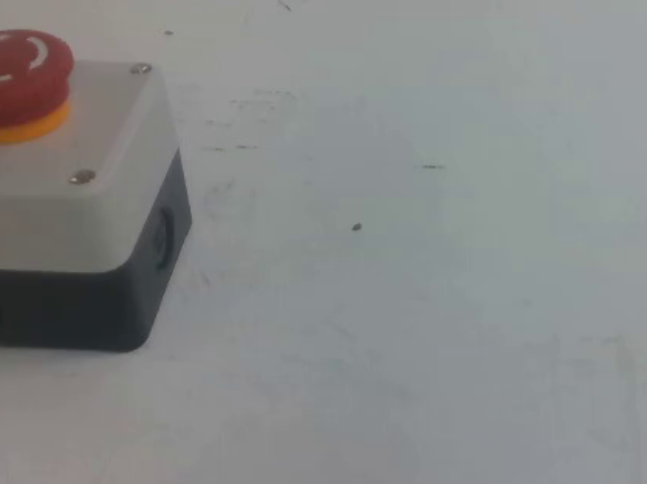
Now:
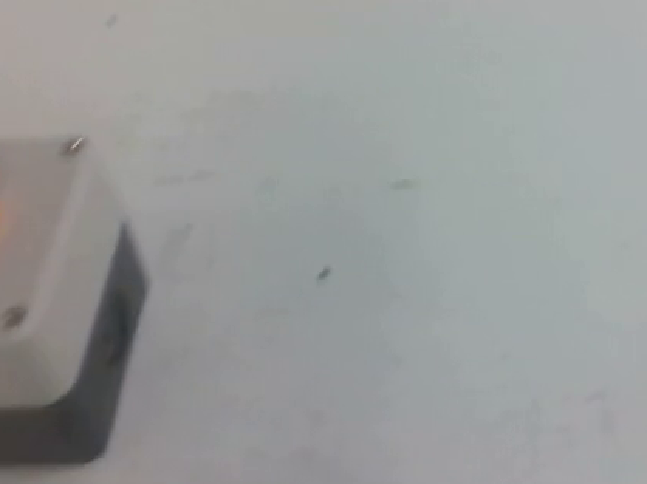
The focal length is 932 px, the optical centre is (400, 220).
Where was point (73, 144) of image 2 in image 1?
[142, 68]
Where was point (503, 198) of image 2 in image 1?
[524, 181]
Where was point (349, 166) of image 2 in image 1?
[381, 146]
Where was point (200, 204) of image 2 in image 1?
[241, 166]
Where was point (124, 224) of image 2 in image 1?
[178, 153]
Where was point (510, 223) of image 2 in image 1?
[528, 200]
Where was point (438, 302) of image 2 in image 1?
[456, 257]
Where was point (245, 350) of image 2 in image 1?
[271, 281]
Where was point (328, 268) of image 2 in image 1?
[360, 224]
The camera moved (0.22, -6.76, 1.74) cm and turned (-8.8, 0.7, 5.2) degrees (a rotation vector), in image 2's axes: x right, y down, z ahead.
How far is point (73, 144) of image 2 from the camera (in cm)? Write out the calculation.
Match in image 1: (142, 68)
Lens distortion: small
With the camera's turn undone = (142, 68) rotated by (8.8, -0.7, -5.2) degrees = (100, -59)
Shift in y = -59 − 144 = -203 px
Pixels from centre = -59 − 220 = -279 px
Depth = (focal length × move down − pixels from centre × move ahead) / shift = (932 × (-6.76) − (-279) × 1.74) / (-203) = (-6300.32 − (-485.46)) / (-203) = -5814.86 / (-203) = 28.6 cm
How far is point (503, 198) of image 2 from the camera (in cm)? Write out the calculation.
Match in image 1: (524, 181)
Lens distortion: small
With the camera's turn undone = (524, 181) rotated by (8.8, -0.7, -5.2) degrees = (504, 25)
Shift in y = 25 − 198 = -173 px
Pixels from centre = 25 − 220 = -195 px
Depth = (focal length × move down − pixels from centre × move ahead) / shift = (932 × (-6.76) − (-195) × 1.74) / (-173) = (-6300.32 − (-339.3)) / (-173) = -5961.02 / (-173) = 34.5 cm
